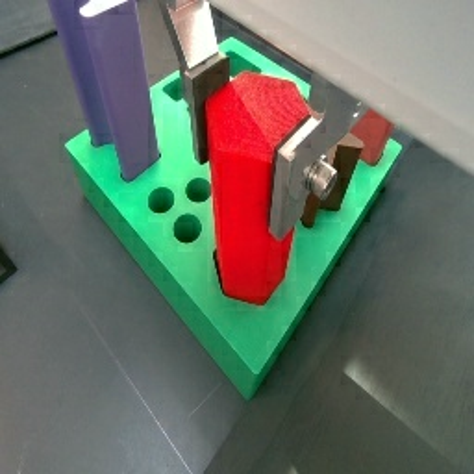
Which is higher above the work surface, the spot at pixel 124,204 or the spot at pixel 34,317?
The spot at pixel 124,204
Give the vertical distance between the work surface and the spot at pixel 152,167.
~50 millimeters
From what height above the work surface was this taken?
~226 millimeters
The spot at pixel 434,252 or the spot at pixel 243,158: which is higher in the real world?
The spot at pixel 243,158
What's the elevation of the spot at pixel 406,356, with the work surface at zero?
~75 millimeters
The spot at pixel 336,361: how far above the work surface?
~45 millimeters
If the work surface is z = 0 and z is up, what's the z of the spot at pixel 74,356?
~0 millimeters
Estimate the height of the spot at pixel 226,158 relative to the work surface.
~144 millimeters
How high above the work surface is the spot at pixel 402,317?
~66 millimeters
